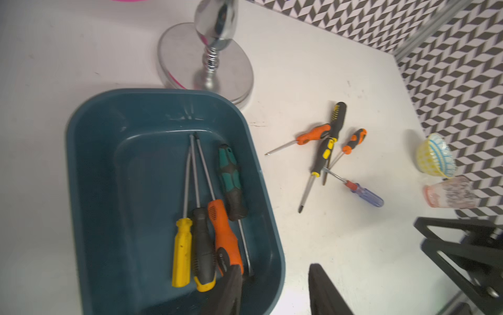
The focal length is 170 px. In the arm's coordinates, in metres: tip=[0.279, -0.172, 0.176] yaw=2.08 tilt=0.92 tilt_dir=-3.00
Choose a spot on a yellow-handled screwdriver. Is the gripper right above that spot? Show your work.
Yellow-handled screwdriver: at (180, 280)
Spot straight below the gripper: (217, 252)
Error right in the image ≈ -0.036 m
Error up in the image ≈ -0.025 m
Image right, in the arm's axes = (cos(yaw), sin(yaw)) = (cos(2.08), sin(2.08)) = (-0.487, 0.873)
Image up, in the arm's axes = (-sin(yaw), cos(yaw)) = (-0.873, -0.487)
Move = error right × image right + error up × image up = -0.036 × (-0.487, 0.873) + (-0.025) × (-0.873, -0.487) = (0.039, -0.019) m
New position = tip + move = (0.279, -0.172) + (0.039, -0.019) = (0.318, -0.191) m
Distance to move = √(0.039² + (-0.019)²) = 0.043 m
Lined up (within 0.02 m)? 0.043 ≥ 0.02, so no
